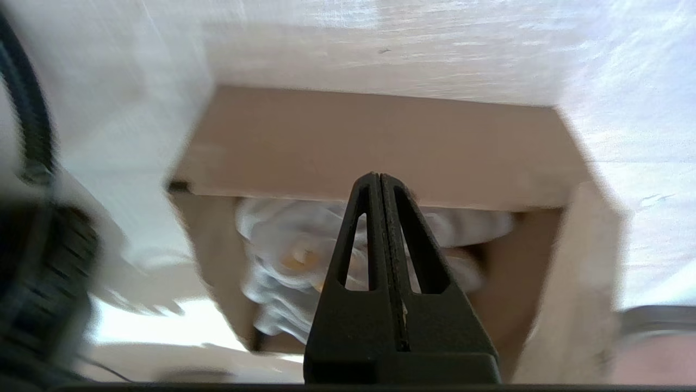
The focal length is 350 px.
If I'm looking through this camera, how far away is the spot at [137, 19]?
roughly 10.7 inches
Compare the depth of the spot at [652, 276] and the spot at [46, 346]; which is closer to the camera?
the spot at [46, 346]
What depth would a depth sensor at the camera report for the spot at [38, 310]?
roughly 14.6 inches
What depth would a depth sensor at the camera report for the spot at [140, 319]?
roughly 25.9 inches
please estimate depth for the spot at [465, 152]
roughly 10.4 inches
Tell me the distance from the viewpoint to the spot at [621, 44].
roughly 10.5 inches
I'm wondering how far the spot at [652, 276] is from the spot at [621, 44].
roughly 15.3 inches
